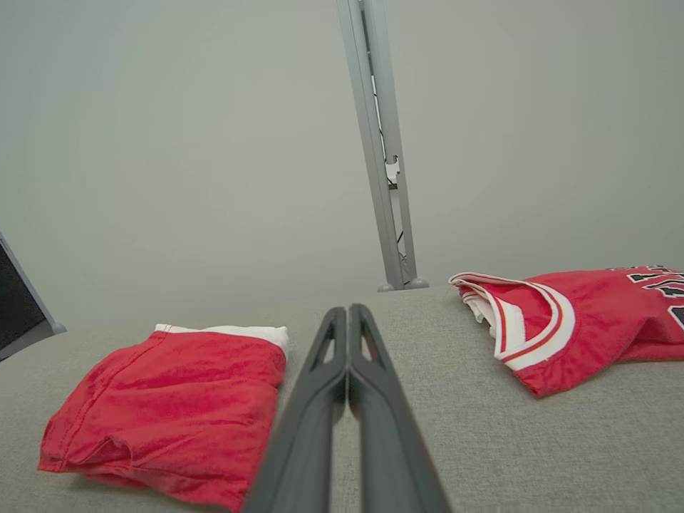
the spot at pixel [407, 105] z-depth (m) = 0.62
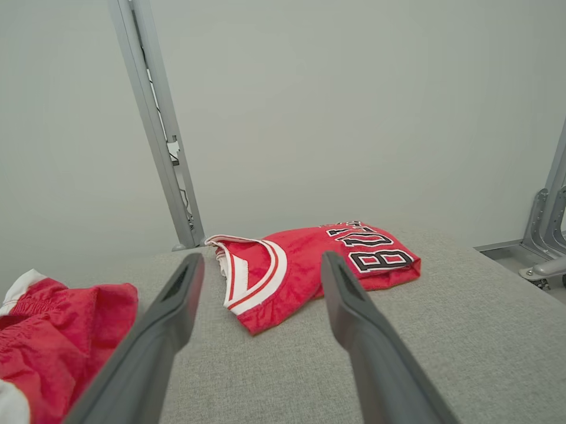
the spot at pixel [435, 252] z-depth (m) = 0.38
